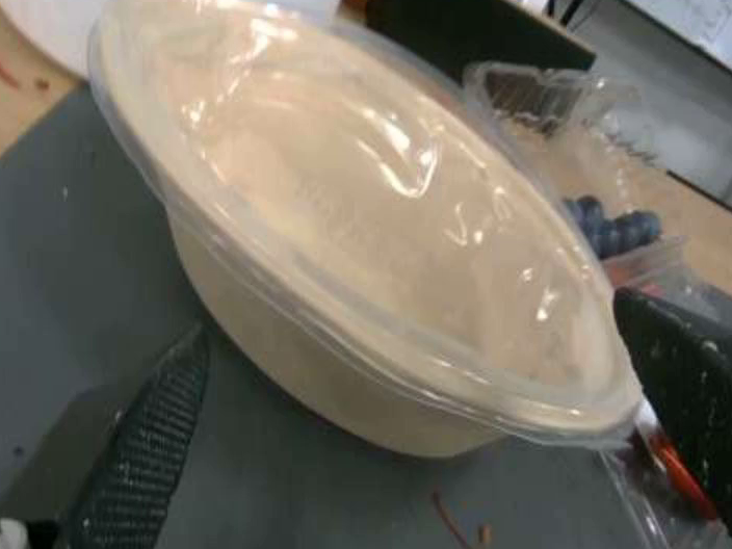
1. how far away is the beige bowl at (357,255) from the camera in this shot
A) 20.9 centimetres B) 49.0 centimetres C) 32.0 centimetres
A)
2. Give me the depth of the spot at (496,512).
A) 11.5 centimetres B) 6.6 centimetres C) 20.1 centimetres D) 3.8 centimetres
C)
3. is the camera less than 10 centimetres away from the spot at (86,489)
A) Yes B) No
A)
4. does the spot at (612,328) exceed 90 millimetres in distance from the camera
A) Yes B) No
A)
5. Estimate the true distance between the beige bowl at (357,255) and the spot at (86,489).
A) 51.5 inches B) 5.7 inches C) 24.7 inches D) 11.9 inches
B)
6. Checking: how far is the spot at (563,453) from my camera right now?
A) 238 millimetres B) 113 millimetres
A)
